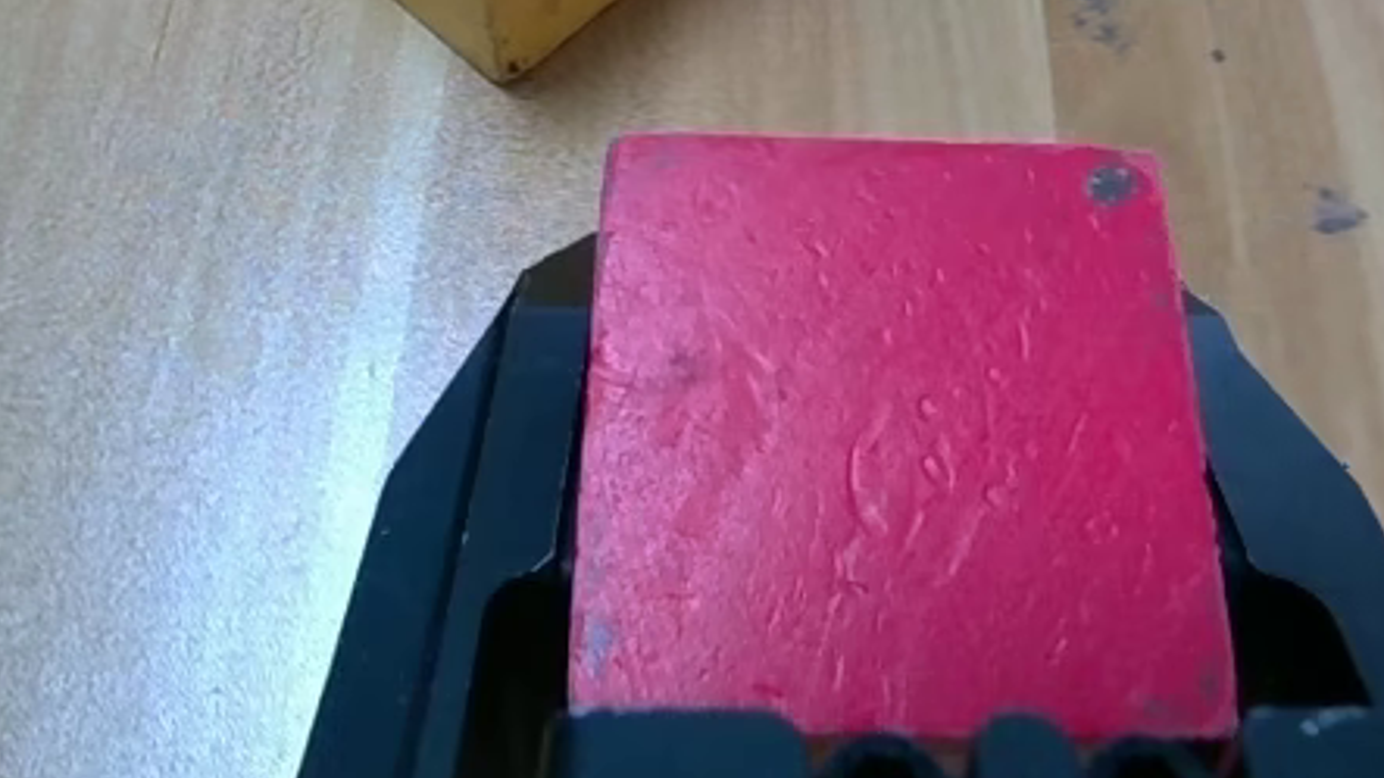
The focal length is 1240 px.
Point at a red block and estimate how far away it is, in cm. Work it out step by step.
Location: (891, 492)
Opposite edges: (585, 430), (1200, 446)
Span in pixels = sqrt((1200 - 585)^2 + (446 - 430)^2) = 615 px
Actual span ≈ 4.1 cm
Depth = focal length * actual span / span in pixels = 1240 * 4.1 / 615 = 8.3 cm
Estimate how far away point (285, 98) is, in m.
0.160
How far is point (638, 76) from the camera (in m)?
0.163
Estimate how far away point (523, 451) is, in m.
0.089
